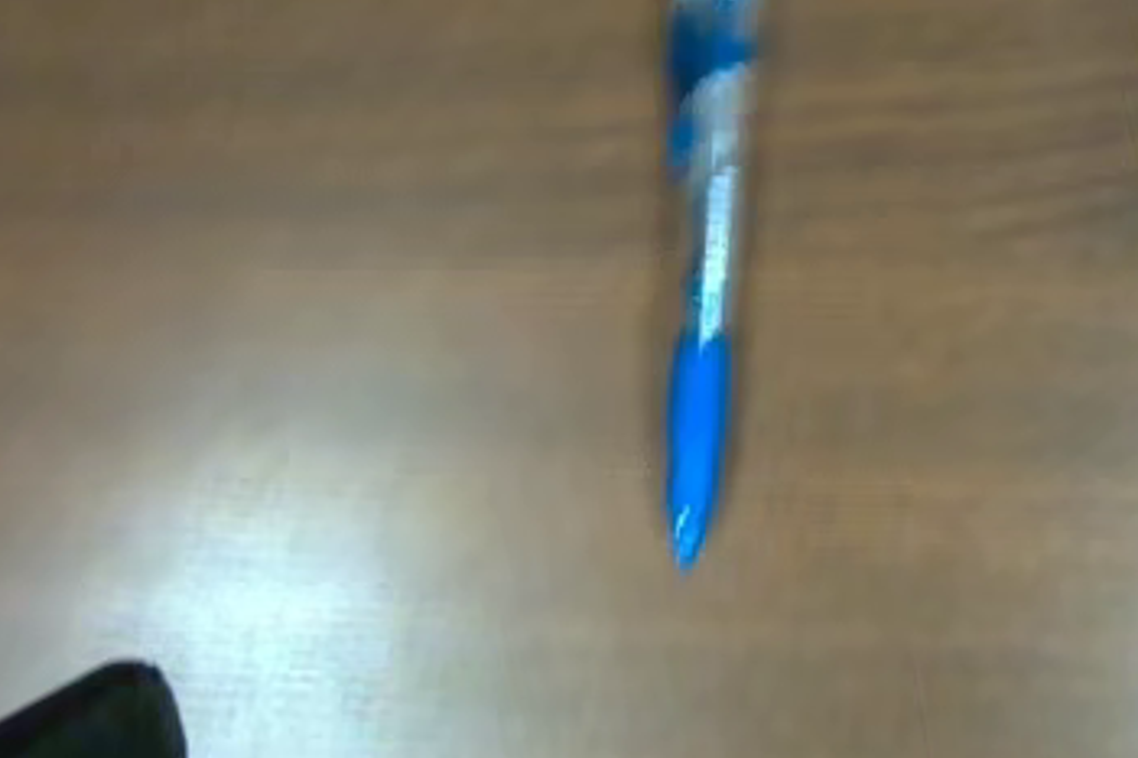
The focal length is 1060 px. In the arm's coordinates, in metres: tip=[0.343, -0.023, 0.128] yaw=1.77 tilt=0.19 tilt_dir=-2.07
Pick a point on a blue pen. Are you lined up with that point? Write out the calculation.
Blue pen: pixel (716, 4)
Spot straight below the gripper: (800, 285)
Gap right in the image ~ -0.017 m
Gap up in the image ~ 0.057 m
Image right, in the arm's axes = (cos(yaw), sin(yaw)) = (cos(1.77), sin(1.77)) = (-0.198, 0.980)
Image up, in the arm's axes = (-sin(yaw), cos(yaw)) = (-0.980, -0.198)
Move = gap right * image right + gap up * image up = -0.017 * (-0.198, 0.980) + 0.057 * (-0.980, -0.198) = (-0.052, -0.028) m
New position = tip + move = (0.343, -0.023) + (-0.052, -0.028) = (0.291, -0.051) m
Length of the move = sqrt((-0.052)**2 + (-0.028)**2) = 0.059 m
Lined up (within 0.02 m)? 0.059 >= 0.02, so no
